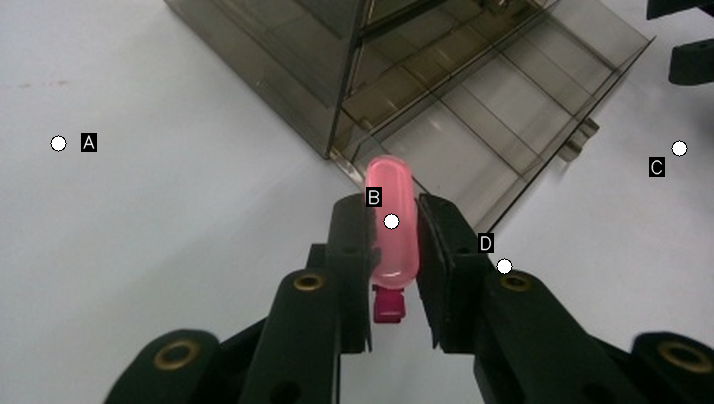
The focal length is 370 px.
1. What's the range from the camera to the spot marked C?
242 millimeters
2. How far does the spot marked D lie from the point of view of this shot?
174 millimeters
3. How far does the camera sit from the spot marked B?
94 millimeters
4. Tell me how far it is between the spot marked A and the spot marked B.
152 millimeters
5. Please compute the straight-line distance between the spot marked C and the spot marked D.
174 millimeters
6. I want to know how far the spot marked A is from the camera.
155 millimeters
